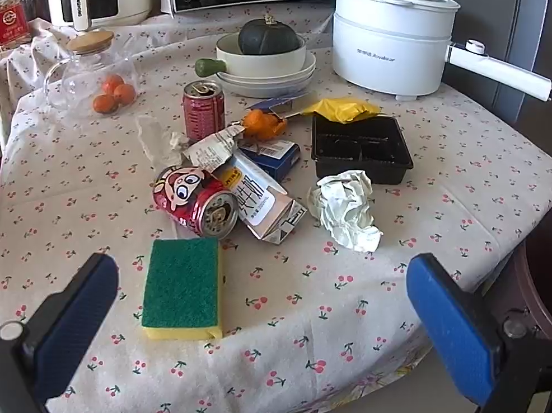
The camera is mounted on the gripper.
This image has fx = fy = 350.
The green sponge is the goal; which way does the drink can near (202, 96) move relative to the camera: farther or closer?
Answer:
Closer
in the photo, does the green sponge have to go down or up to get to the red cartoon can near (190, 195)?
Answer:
Up
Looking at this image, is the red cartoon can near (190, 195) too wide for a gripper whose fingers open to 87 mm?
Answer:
No
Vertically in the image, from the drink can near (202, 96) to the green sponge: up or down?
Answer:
Down
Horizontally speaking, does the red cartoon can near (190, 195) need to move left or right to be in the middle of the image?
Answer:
Right
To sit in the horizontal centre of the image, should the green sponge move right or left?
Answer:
Right
